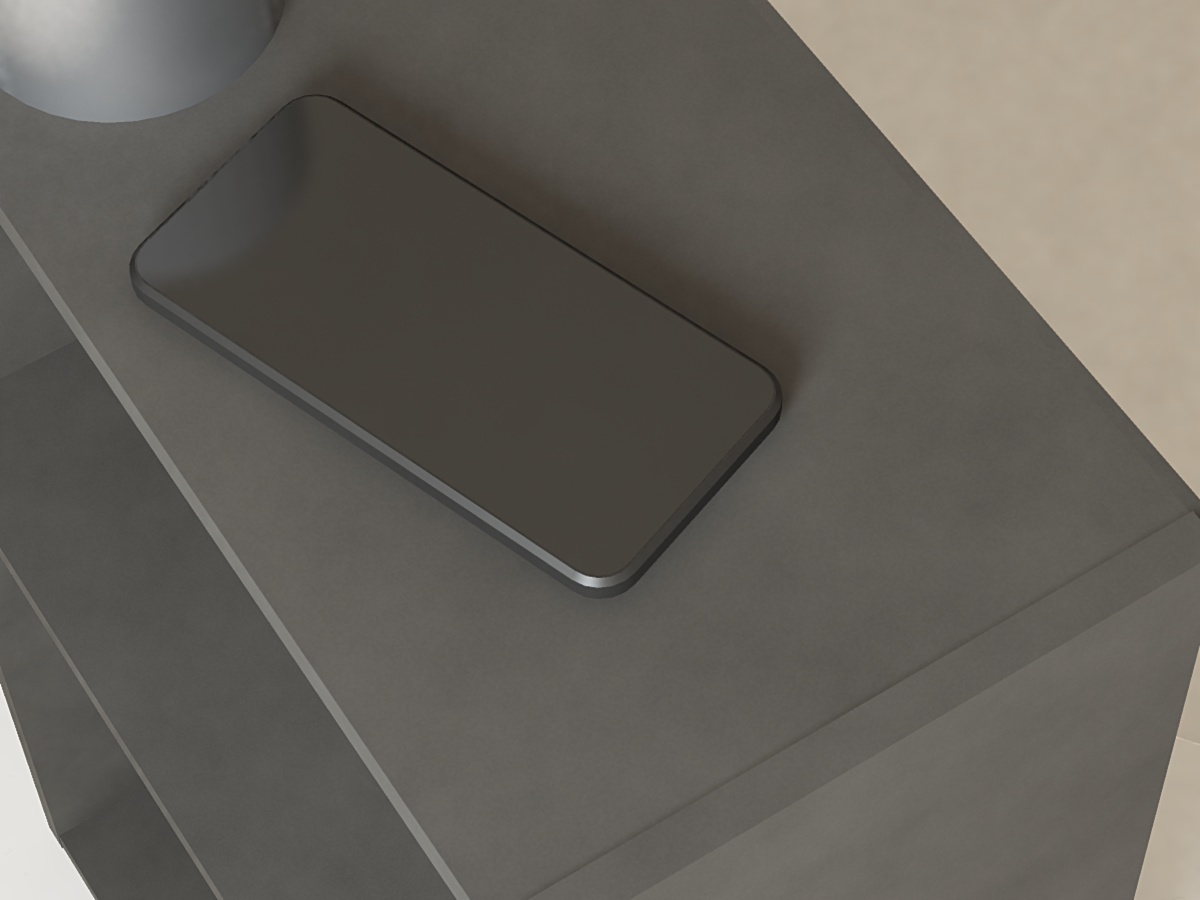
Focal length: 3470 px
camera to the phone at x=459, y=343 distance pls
around 794 millimetres
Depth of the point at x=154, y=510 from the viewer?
around 1154 millimetres
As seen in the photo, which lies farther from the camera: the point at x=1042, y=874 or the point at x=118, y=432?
the point at x=118, y=432
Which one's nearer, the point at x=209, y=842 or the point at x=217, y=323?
the point at x=217, y=323
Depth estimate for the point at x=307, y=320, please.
around 798 millimetres
